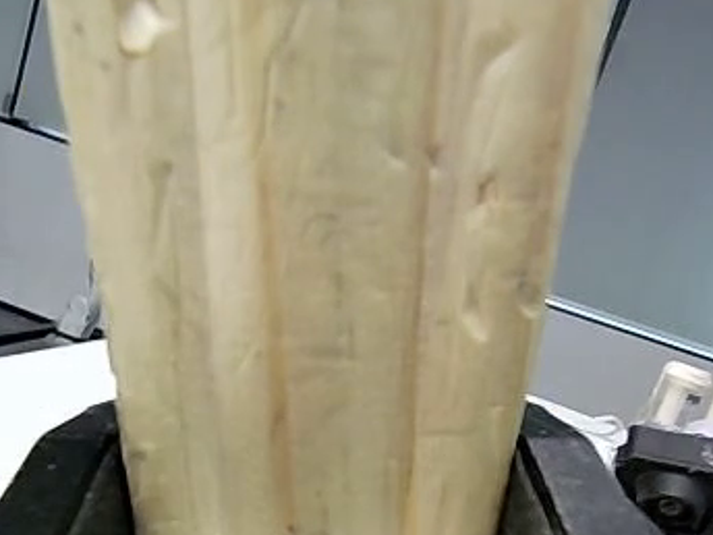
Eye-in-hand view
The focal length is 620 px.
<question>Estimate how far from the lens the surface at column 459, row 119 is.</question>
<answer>about 5.6cm</answer>
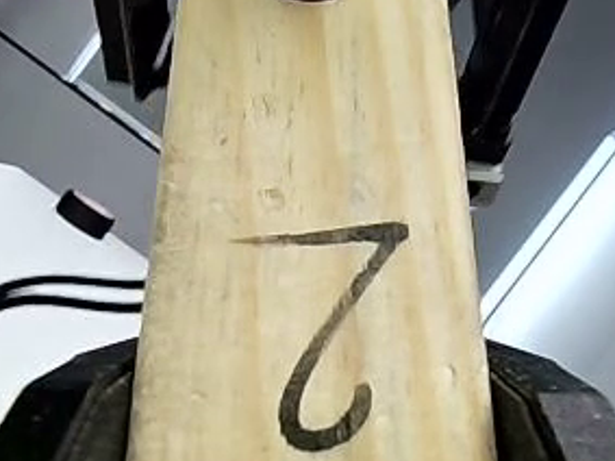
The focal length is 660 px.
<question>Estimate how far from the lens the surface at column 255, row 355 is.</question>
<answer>about 7.7cm</answer>
